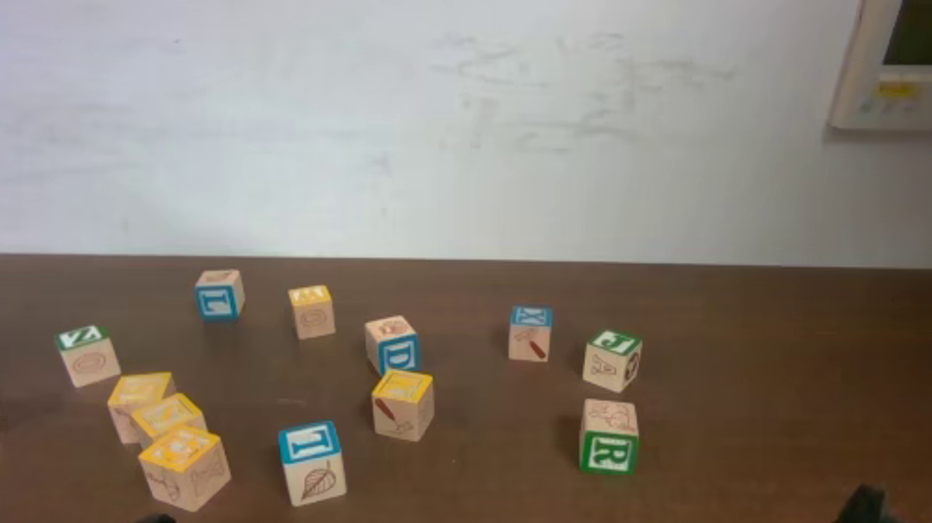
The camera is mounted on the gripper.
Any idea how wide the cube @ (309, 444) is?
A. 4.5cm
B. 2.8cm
B

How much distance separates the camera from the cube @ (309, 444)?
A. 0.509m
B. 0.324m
B

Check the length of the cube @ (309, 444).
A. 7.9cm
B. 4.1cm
B

